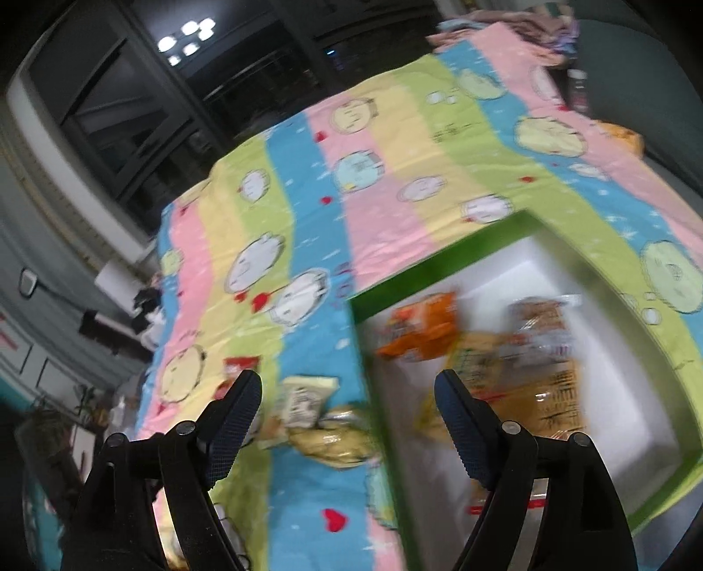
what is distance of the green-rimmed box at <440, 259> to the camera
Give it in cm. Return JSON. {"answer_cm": 23.2}
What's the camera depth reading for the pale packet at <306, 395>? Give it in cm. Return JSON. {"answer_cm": 26.1}
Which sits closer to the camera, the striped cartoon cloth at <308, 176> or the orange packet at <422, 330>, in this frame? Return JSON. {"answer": "orange packet"}
